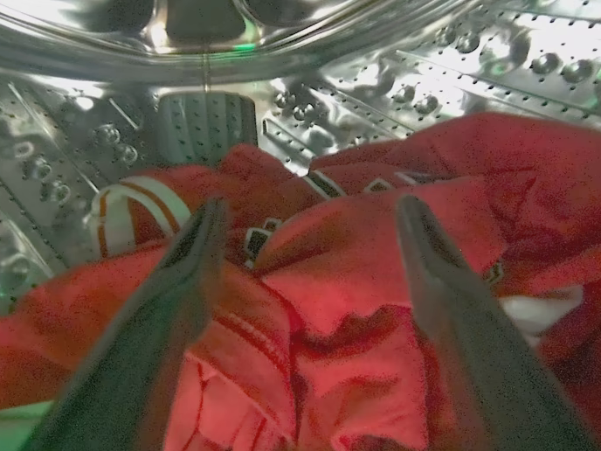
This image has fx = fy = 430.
In this photo, of the spot at pixel (358, 426) and the spot at pixel (341, 15), the one closer to the camera is the spot at pixel (358, 426).
The distance from the clothes at (365, 274) to the spot at pixel (270, 427) is 55 mm.
The estimated depth of the clothes at (365, 274) from the camera is 147 mm.
The spot at pixel (372, 286) appears at a camera distance of 145 mm.
A string stretched from the spot at pixel (354, 344) to the spot at pixel (230, 351) would measure 41 mm.
The spot at pixel (230, 351) appears at a camera distance of 138 mm.
The actual distance between the spot at pixel (341, 15) and the spot at pixel (358, 426) is close to 274 mm.
The vector from the spot at pixel (316, 402) to the spot at pixel (372, 286) has a length of 41 mm.
